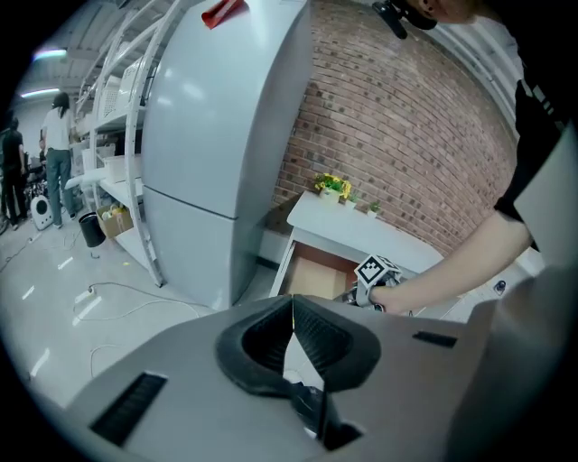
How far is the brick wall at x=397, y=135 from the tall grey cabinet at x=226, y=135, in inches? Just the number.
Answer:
39.3
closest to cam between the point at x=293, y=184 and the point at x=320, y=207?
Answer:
point at x=320, y=207
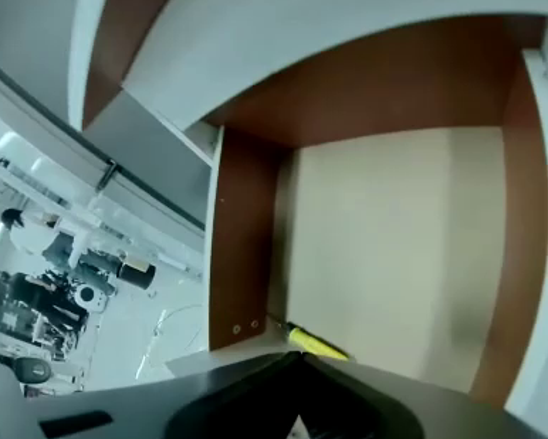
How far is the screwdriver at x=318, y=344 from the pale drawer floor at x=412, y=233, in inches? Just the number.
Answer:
6.5
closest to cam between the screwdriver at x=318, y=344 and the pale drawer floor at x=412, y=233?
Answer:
pale drawer floor
